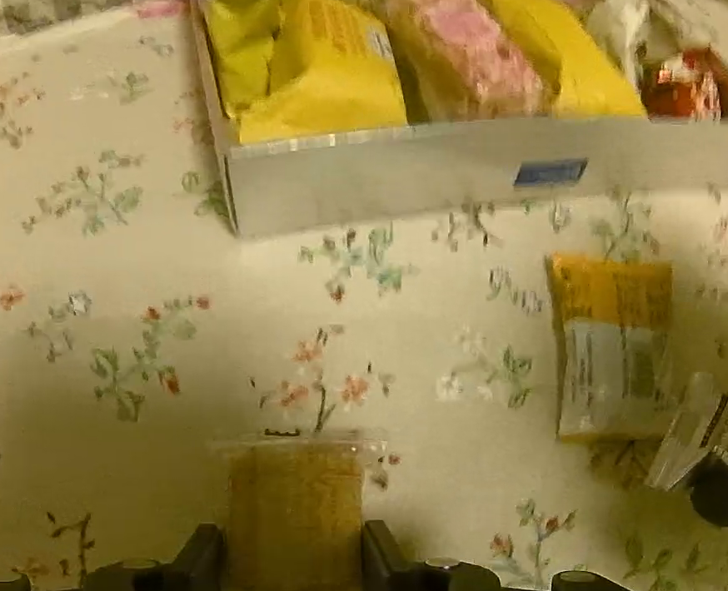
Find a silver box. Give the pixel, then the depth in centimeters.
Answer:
[461,170], 23.1 centimeters

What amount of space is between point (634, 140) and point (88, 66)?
26.0cm

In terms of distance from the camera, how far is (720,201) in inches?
10.89

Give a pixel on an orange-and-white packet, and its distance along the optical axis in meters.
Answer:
[612, 345], 0.211 meters

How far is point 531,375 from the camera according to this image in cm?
21.6

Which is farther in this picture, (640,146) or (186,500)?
(640,146)

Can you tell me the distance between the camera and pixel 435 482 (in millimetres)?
190

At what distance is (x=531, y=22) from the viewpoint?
0.25 metres

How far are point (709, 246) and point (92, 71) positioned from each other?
0.31 meters

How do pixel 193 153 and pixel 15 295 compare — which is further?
pixel 193 153

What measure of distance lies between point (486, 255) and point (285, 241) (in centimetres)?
7.8

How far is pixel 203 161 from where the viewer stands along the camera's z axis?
255 mm

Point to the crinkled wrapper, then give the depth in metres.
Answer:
(691, 438), 0.156 metres

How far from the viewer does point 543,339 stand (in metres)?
0.23

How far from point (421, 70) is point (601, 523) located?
0.609 feet

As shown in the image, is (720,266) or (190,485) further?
(720,266)

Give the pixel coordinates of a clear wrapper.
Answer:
[295,512]

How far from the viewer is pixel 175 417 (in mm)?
192

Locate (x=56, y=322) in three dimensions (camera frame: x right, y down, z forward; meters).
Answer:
(-0.111, 0.007, 0.206)

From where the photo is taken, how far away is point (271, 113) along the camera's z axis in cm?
20.7

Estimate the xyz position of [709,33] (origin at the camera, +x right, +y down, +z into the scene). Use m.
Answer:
(0.261, -0.205, 0.388)
